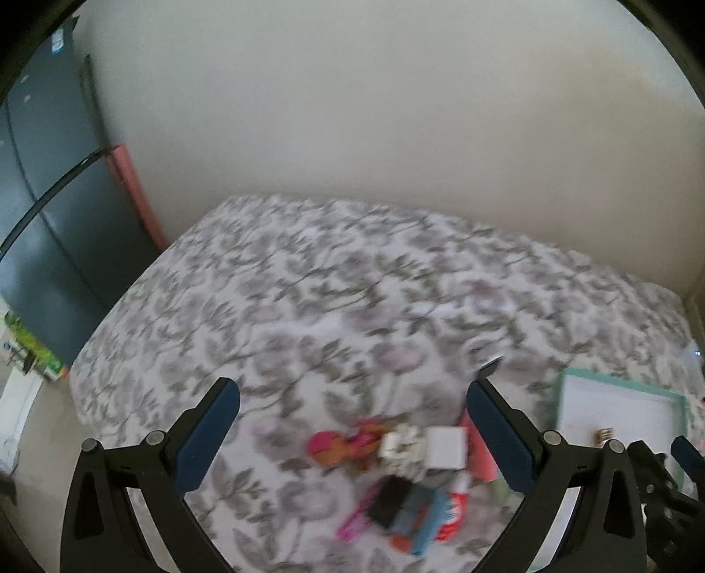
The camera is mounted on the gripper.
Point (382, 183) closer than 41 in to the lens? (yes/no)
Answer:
Yes
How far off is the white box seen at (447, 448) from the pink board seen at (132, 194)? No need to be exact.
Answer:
64 in
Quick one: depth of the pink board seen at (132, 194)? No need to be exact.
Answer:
39 in
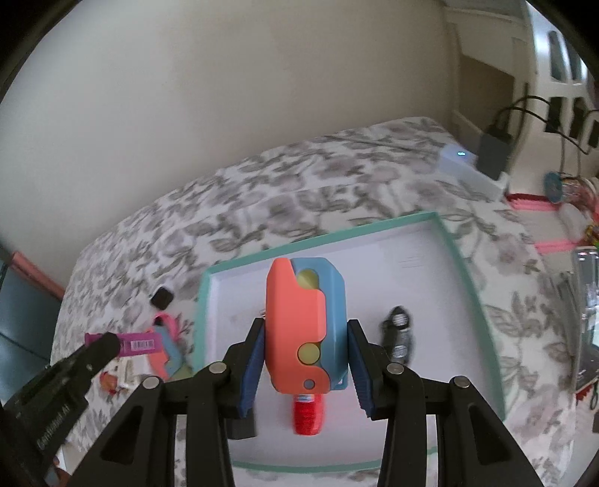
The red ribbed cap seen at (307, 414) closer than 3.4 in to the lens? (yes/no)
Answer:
No
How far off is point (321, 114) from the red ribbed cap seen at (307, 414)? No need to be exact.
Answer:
20 in
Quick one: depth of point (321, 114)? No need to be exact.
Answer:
16 in
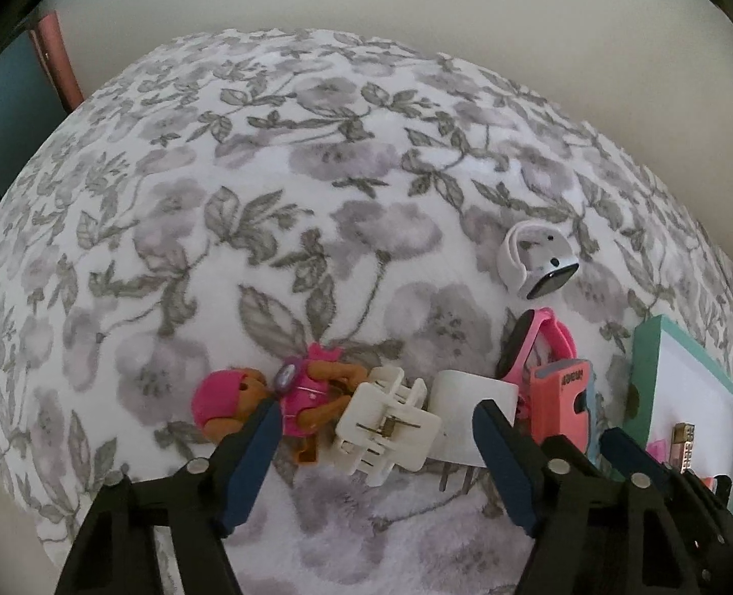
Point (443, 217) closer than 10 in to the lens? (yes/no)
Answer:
Yes
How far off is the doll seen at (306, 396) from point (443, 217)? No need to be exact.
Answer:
5 in
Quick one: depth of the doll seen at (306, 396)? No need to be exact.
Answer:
5 in
